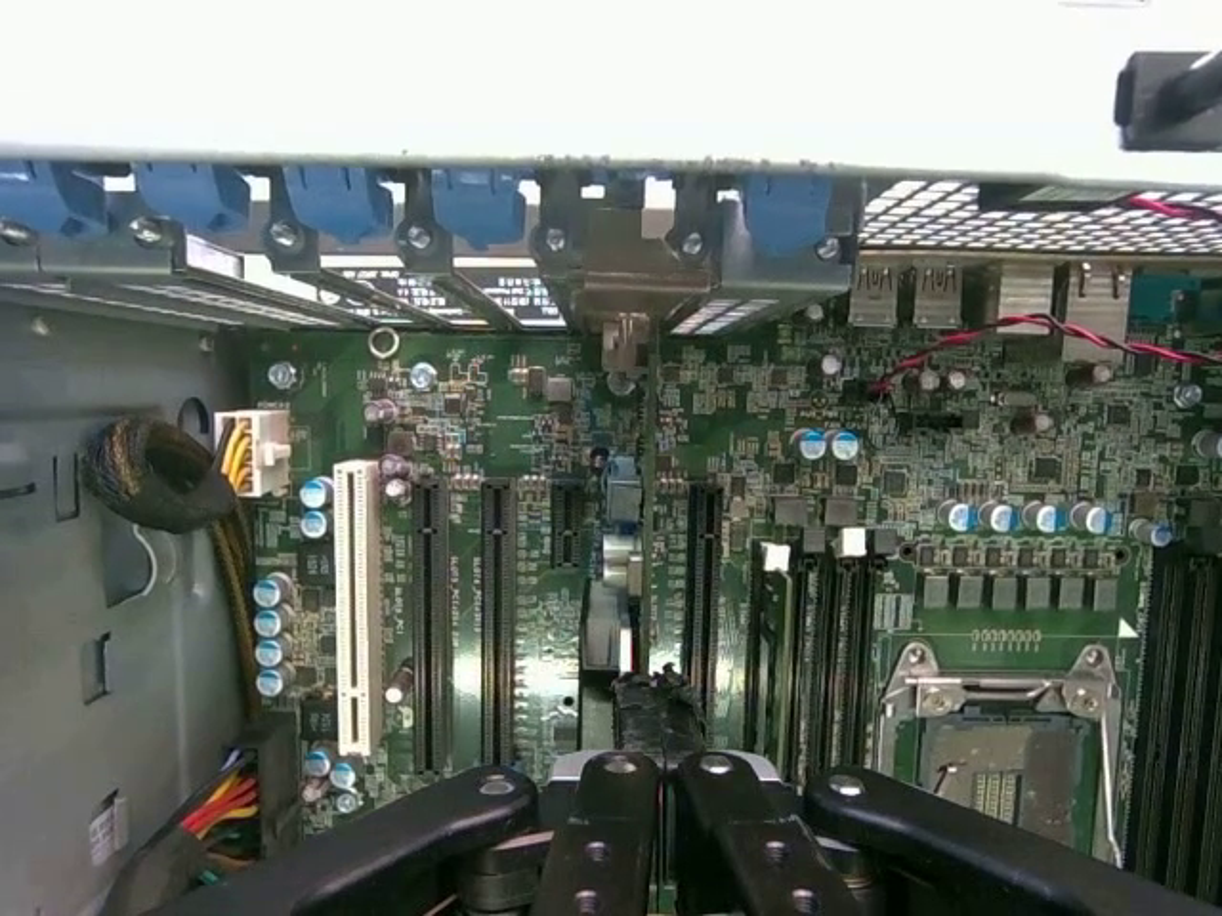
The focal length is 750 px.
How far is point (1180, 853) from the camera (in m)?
0.236
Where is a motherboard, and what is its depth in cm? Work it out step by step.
Position in the image: (888, 573)
Edge pixels: (257, 561), (1150, 595)
Apparent span = √((1150 − 257)² + (595 − 561)²) = 894 px
Physical span ≈ 27.3 cm
Distance from the camera = focal length × physical span / apparent span = 750 × 27.3 / 894 = 22.9 cm
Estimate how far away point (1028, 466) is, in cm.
22.5
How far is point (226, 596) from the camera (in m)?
0.222
